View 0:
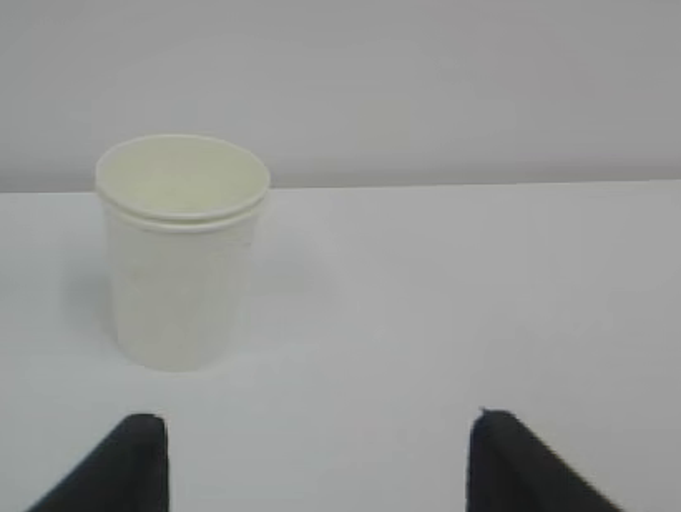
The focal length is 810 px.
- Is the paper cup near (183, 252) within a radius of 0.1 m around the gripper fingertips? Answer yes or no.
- no
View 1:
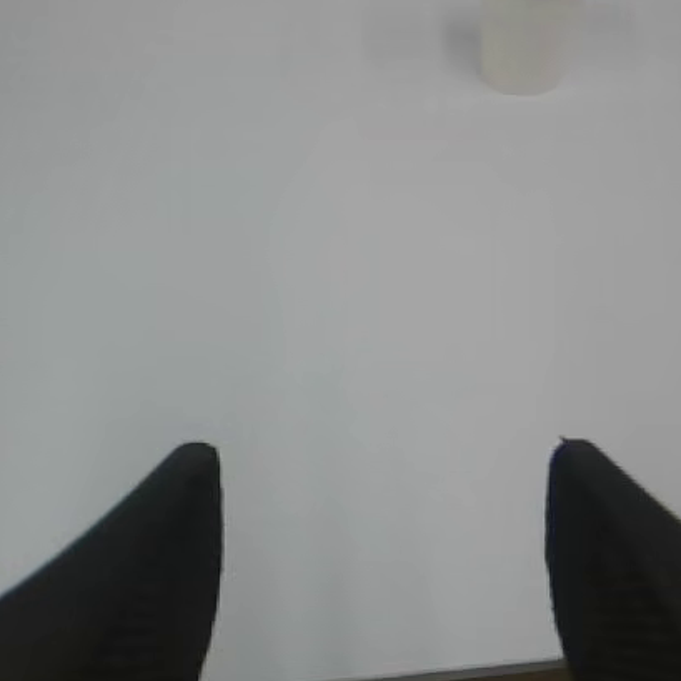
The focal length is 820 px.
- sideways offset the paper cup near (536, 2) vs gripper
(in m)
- 0.077 m to the right
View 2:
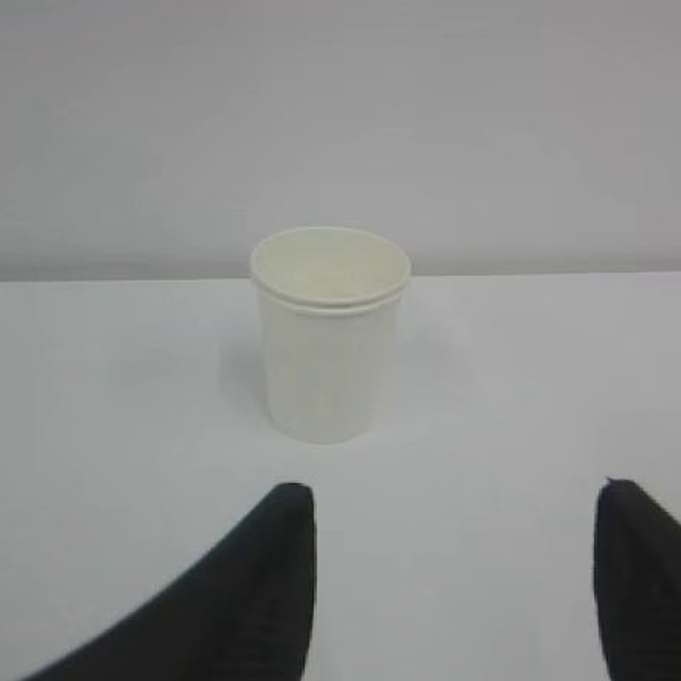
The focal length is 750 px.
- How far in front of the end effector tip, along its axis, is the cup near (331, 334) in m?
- around 0.195 m
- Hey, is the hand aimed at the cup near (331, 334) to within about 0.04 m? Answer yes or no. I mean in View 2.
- no
